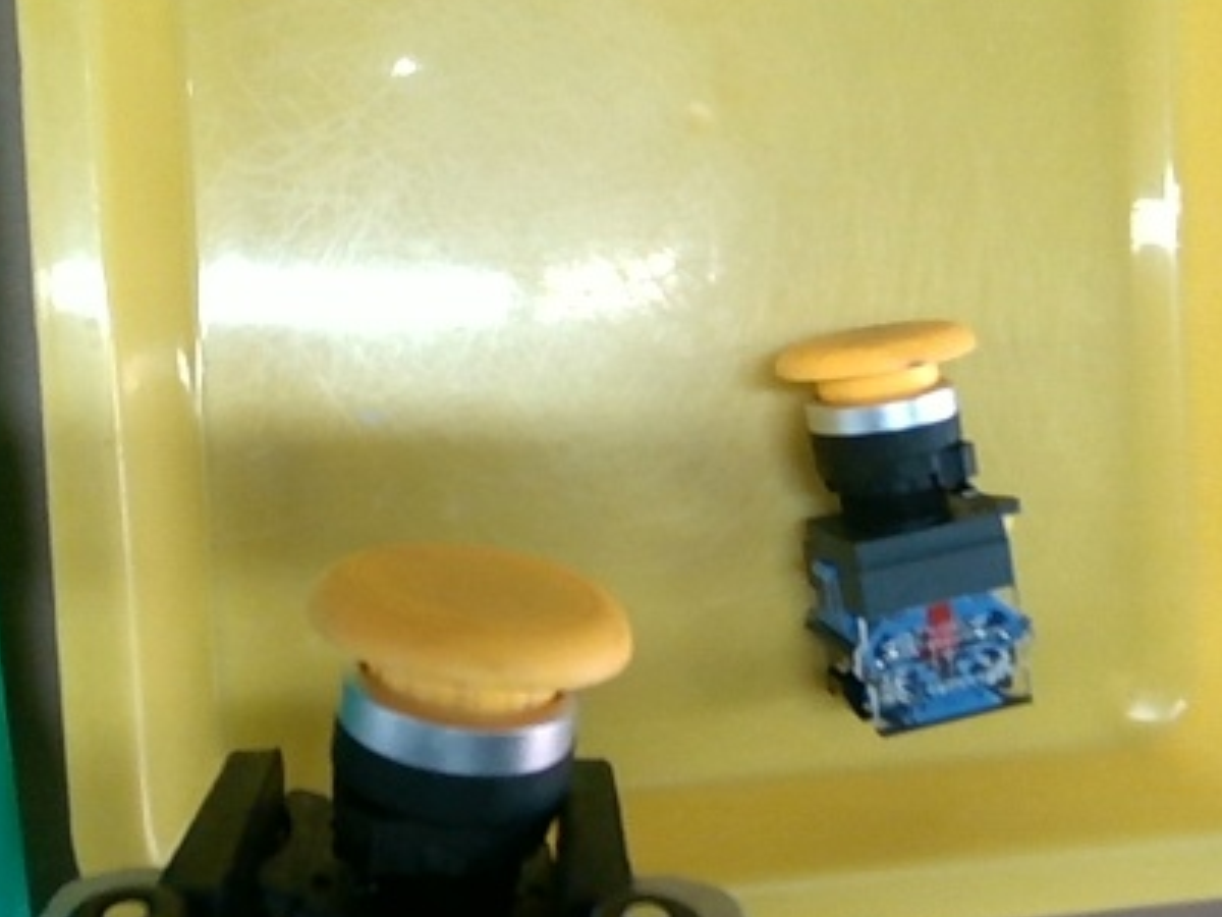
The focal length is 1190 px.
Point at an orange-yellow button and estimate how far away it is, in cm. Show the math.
Location: (465, 637)
Opposite edges: (325, 635), (630, 635)
Apparent size = 630 - 325 = 305 px
Actual size ≈ 3.7 cm
Distance from the camera = focal length * actual size / apparent size = 1190 * 3.7 / 305 = 14.4 cm
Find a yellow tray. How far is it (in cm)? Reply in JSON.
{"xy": [533, 41], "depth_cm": 25.0}
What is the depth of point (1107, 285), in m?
0.266
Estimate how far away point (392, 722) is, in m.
0.132
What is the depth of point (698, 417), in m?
0.256
